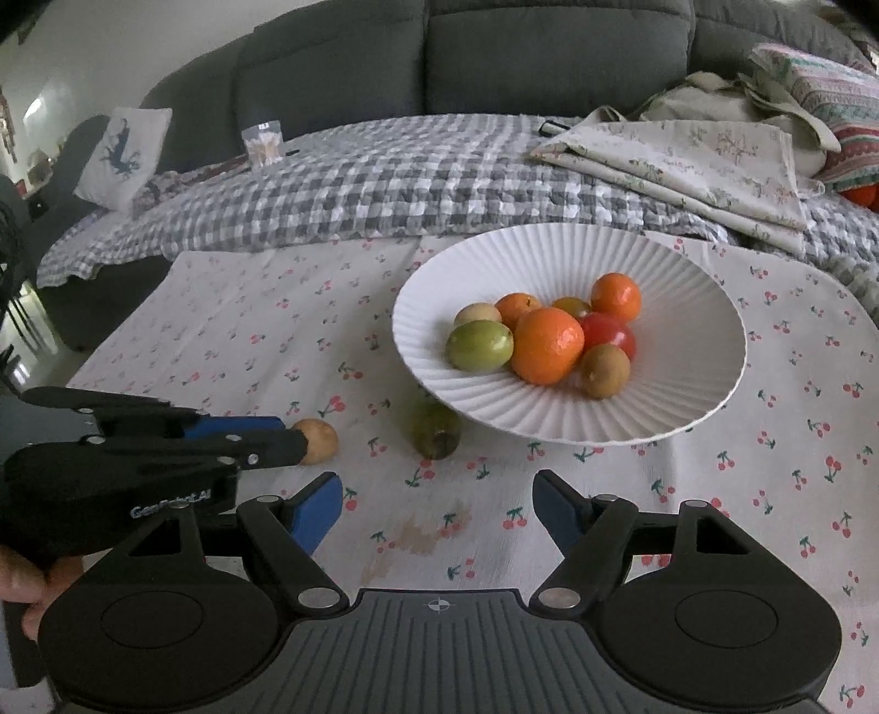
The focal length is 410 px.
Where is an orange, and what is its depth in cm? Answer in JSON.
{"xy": [548, 338], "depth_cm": 20.3}
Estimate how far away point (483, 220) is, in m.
0.372
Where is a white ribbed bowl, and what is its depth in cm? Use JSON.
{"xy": [688, 365], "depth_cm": 20.3}
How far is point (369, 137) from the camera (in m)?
0.650
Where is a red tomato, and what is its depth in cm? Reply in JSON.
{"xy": [602, 328], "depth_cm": 21.6}
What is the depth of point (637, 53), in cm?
54.2
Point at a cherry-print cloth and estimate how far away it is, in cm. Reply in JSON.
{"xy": [285, 333], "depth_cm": 32.5}
